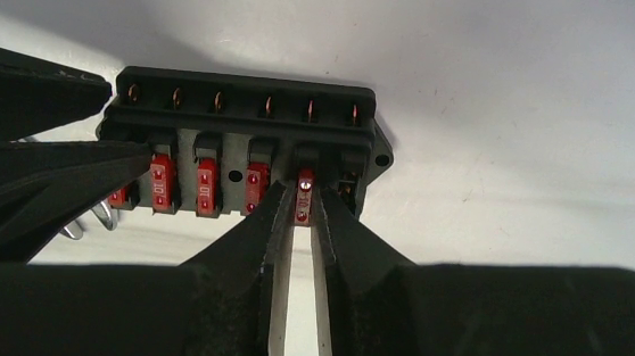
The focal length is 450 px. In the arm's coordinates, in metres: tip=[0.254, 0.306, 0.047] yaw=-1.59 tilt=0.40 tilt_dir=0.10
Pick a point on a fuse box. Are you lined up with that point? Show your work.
Fuse box: at (246, 129)
Where the gripper would land: (294, 188)
Error right in the picture ≈ -0.016 m
Error up in the picture ≈ 0.018 m
Picture right, in the arm's axes = (cos(yaw), sin(yaw)) = (cos(-1.59), sin(-1.59)) = (-0.019, -1.000)
Picture up, in the arm's axes = (-sin(yaw), cos(yaw)) = (1.000, -0.019)
Move = error right · picture right + error up · picture up = -0.016 · (-0.019, -1.000) + 0.018 · (1.000, -0.019) = (0.018, 0.016) m
New position = tip + move = (0.254, 0.306) + (0.018, 0.016) = (0.272, 0.322) m
Distance to move = √(0.018² + 0.016²) = 0.024 m
Lined up (within 0.02 m)? 0.024 ≥ 0.02, so no
